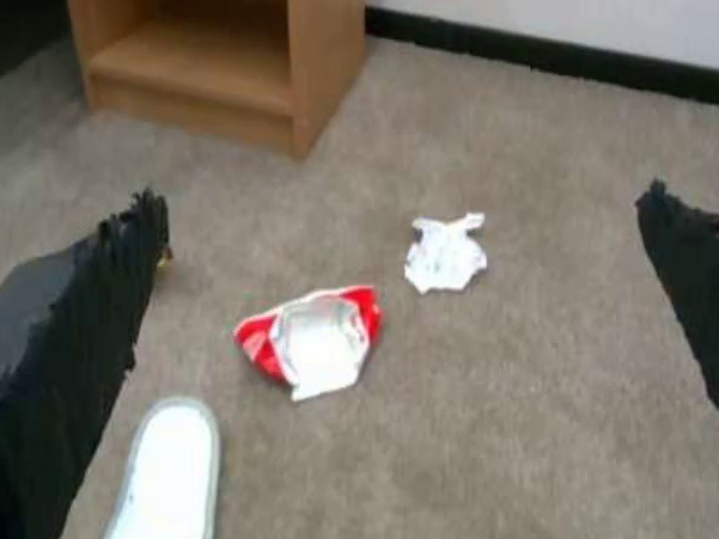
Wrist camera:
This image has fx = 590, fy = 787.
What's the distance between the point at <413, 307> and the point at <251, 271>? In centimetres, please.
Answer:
I get 20.2 centimetres.
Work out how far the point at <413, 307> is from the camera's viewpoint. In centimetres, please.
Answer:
68.2 centimetres or so.
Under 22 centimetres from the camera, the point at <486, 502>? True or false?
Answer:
False
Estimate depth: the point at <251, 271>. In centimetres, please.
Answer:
The depth is 72.2 centimetres.
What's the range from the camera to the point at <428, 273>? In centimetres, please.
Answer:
Maybe 70.7 centimetres.
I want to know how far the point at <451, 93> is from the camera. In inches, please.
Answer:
I'd estimate 39.4 inches.
